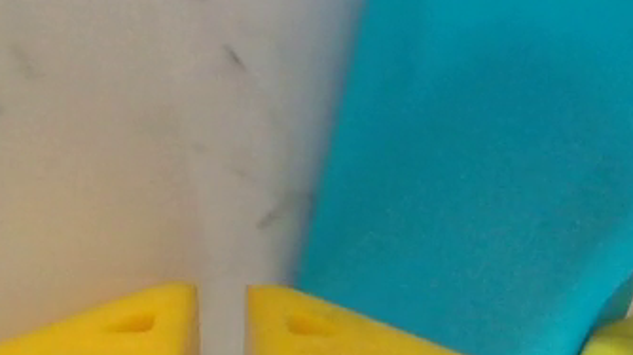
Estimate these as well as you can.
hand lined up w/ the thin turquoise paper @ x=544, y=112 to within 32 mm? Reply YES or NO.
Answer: NO.
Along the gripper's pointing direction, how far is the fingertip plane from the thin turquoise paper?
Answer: 49 mm.
